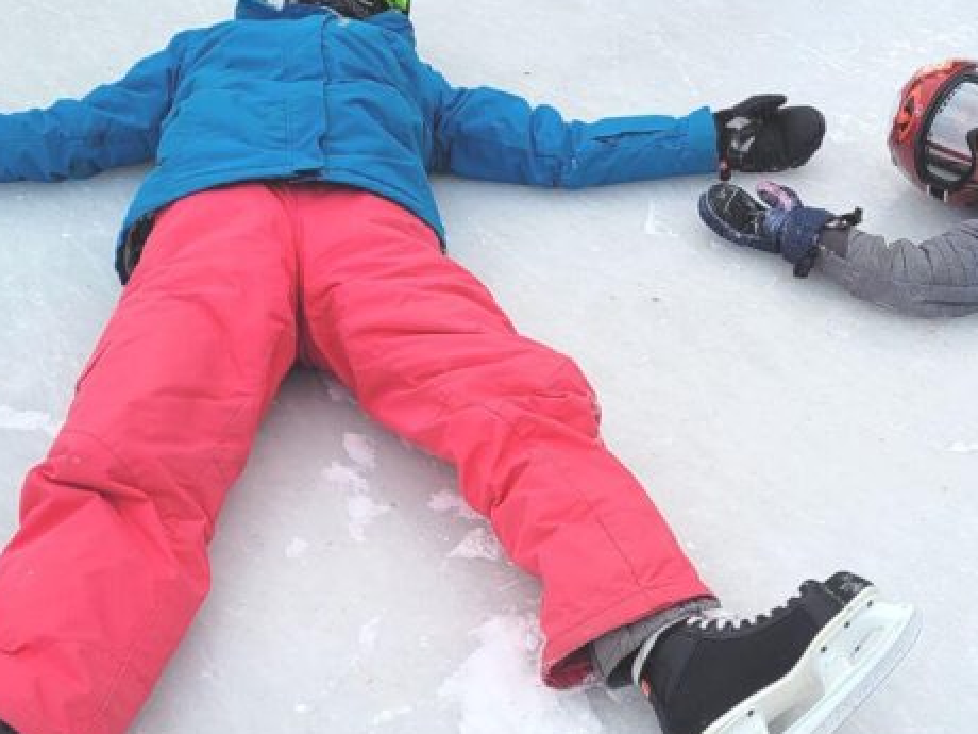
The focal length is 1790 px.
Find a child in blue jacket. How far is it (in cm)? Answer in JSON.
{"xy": [198, 386], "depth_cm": 160.8}
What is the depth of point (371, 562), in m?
1.64
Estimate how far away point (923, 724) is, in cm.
155.5
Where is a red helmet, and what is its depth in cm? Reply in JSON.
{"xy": [955, 126], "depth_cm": 208.2}
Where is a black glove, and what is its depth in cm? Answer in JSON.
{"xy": [772, 222], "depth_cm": 201.3}
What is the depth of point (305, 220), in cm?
181.3
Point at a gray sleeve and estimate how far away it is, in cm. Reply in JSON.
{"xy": [938, 267], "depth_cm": 197.2}
